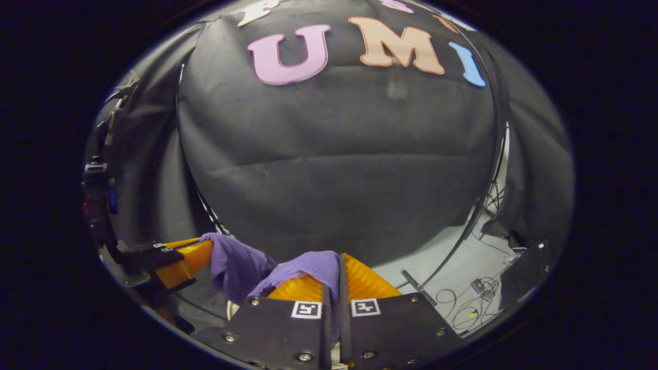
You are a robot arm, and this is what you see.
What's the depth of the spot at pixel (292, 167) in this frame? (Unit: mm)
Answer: 523 mm
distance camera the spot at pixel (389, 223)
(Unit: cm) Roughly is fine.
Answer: 66 cm
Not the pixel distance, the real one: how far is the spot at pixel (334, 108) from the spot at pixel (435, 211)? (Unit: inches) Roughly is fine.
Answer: 26 in
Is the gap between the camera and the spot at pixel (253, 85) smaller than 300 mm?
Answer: no
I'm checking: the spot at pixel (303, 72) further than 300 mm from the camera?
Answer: yes
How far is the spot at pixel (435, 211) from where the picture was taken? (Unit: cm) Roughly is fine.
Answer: 65 cm
